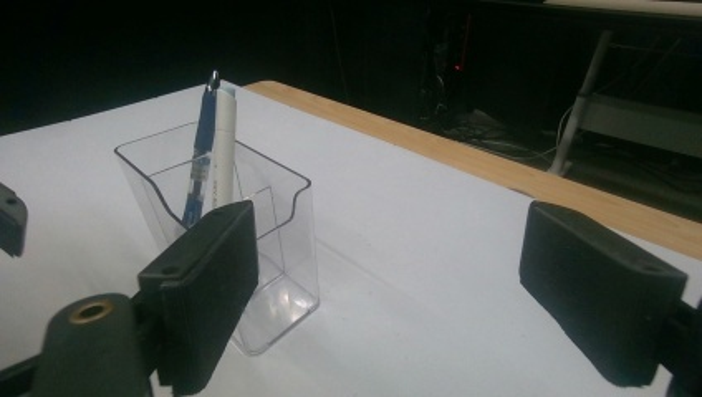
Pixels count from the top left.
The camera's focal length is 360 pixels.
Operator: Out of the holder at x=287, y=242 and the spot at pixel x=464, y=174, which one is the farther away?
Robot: The spot at pixel x=464, y=174.
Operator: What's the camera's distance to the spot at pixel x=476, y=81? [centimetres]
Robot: 204.2 cm.
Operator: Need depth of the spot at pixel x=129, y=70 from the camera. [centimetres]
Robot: 91.1 cm.
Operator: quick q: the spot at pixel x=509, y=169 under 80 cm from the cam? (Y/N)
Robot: Y.
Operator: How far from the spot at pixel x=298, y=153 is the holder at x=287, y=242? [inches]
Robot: 10.0 in.
